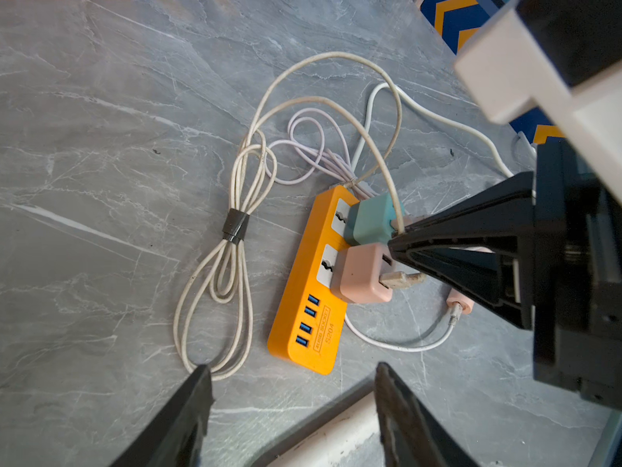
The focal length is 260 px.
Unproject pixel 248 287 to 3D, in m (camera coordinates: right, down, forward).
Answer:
(-0.059, 0.047, 0.240)

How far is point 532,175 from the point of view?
146 mm

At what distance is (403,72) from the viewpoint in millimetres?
450

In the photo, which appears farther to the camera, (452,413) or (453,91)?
(453,91)

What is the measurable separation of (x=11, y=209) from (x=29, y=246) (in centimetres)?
3.4

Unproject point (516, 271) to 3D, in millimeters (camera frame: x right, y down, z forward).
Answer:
(106, 18, 143)

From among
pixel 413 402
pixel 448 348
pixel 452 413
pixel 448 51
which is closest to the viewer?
pixel 413 402

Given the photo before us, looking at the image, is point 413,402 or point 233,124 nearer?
point 413,402

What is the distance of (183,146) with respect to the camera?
0.265m

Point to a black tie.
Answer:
[236,227]

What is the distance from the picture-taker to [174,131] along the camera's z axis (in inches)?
10.52

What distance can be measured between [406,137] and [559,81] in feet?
1.065

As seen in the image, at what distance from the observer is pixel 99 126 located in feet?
0.791

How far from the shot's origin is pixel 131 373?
0.189 metres

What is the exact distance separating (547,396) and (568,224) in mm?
311

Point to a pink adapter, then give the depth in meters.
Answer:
[364, 273], 0.213 meters

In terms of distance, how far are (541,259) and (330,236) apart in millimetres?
148

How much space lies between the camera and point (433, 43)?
522 millimetres

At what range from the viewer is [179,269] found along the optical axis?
22.5 cm
